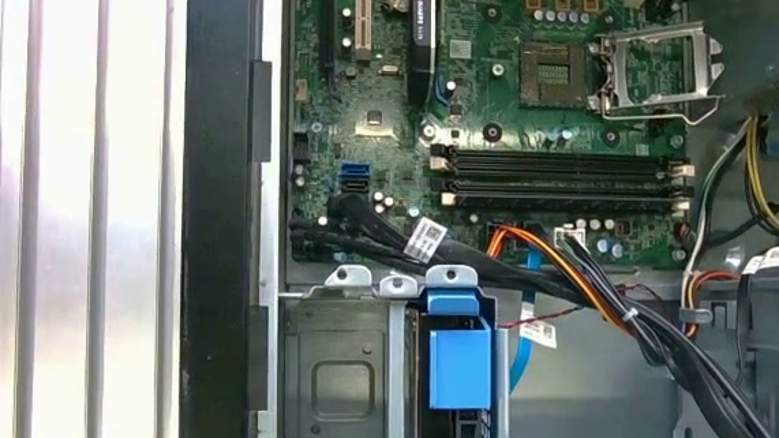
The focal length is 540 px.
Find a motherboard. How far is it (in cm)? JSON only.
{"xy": [459, 96], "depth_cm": 32.8}
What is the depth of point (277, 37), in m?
0.170
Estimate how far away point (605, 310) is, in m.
0.278
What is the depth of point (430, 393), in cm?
17.9
